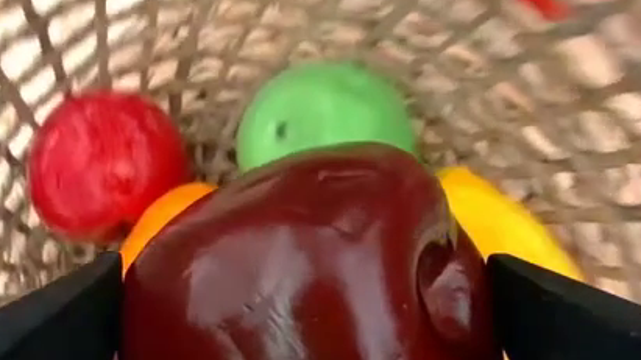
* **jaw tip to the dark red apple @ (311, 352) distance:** 0.034 m
